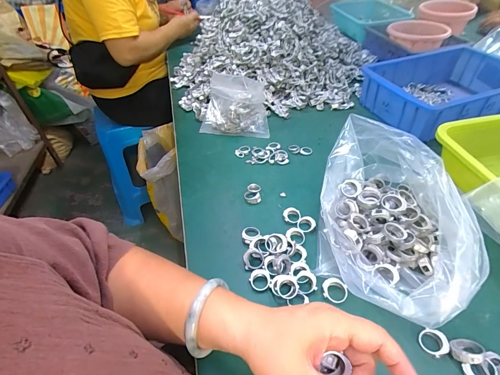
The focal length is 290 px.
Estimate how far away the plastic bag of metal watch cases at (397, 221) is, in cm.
34.8
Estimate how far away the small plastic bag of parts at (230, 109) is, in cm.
60.2
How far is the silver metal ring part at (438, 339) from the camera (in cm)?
29.4
